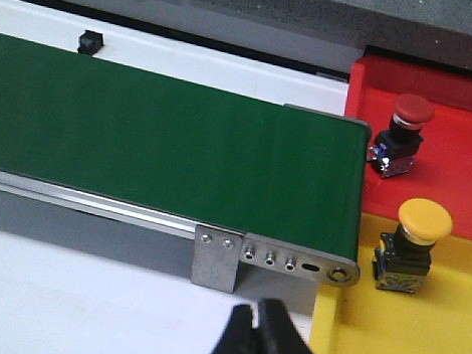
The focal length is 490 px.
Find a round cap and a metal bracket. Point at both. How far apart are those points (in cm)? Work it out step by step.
Round cap: at (424, 217), depth ≈ 34.9 cm
Metal bracket: at (216, 246), depth ≈ 33.9 cm
Difference in the image plane ≈ 14.7 cm
Depth difference = 34.9 - 33.9 = 1.0 cm
Distance = √(difference in the image plane² + depth difference²) = √(14.7² + 1.0²) = 14.7 cm
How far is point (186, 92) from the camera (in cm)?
42.2
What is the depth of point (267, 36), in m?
0.583
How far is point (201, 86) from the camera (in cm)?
42.9
